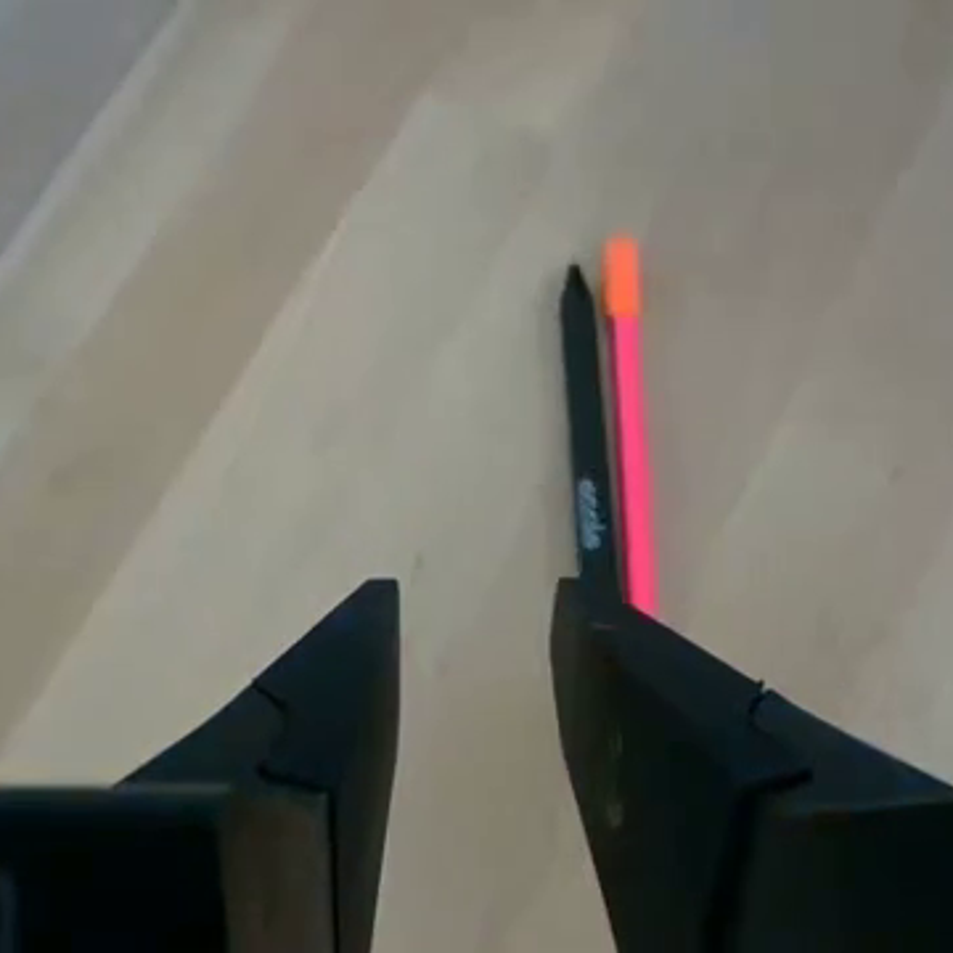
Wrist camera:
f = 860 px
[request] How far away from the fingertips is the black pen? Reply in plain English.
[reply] The black pen lies roughly 15.6 centimetres from the fingertips.
